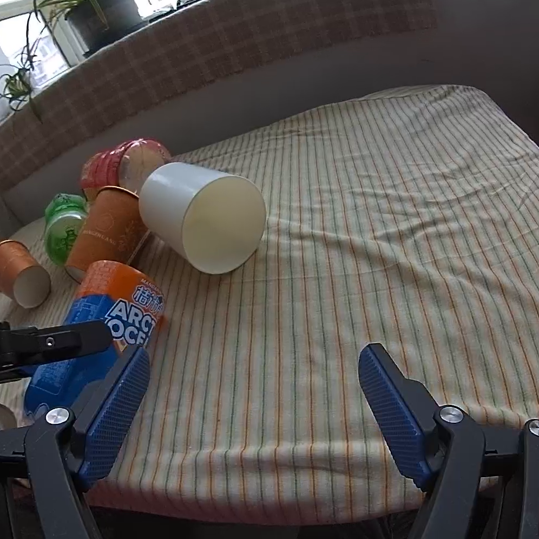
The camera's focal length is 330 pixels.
> depth check: moving the plant pot seen at [118, 2] to the white paper cup seen at [211, 215], does it go closer to the camera or farther from it?
[a] closer
[b] farther
[a]
> From what you can see, is the white paper cup seen at [211, 215] narrow enough to fit between fingers opened to 10 cm?
[a] No
[b] Yes
[b]
> In image coordinates, is the orange cup seen at [15, 274] located right or left of the white paper cup seen at [211, 215]?
[a] right
[b] left
[b]
> vertically in the picture, does the orange cup seen at [15, 274] go down or up to reach the plant pot seen at [118, 2]?
[a] up
[b] down
[a]
